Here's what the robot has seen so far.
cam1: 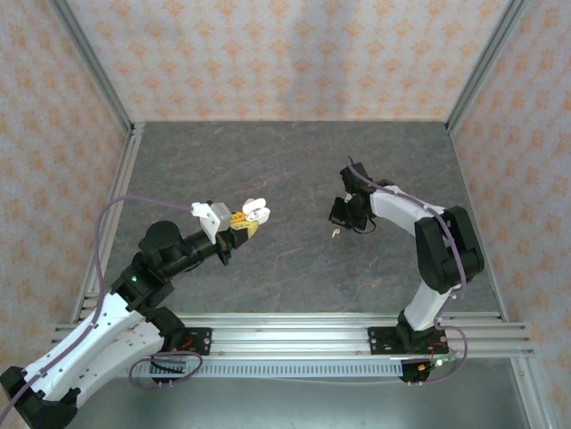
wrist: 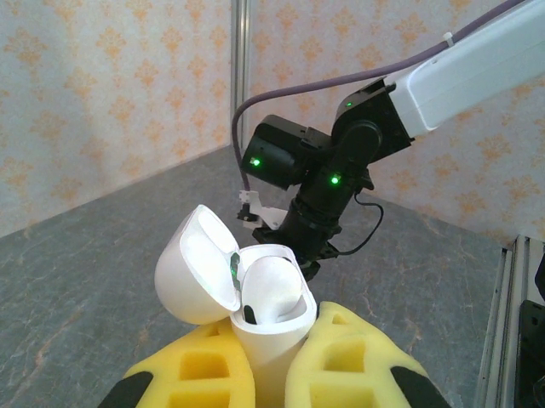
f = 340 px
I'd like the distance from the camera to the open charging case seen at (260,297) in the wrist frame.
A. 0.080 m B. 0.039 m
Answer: A. 0.080 m
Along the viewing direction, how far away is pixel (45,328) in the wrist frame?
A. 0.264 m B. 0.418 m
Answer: B. 0.418 m
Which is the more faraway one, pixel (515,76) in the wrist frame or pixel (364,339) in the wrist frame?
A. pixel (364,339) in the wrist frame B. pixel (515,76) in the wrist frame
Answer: B. pixel (515,76) in the wrist frame
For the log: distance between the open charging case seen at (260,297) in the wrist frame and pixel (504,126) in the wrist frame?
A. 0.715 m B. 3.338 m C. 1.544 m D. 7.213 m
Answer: A. 0.715 m
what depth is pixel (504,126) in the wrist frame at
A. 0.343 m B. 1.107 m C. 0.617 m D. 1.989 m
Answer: C. 0.617 m
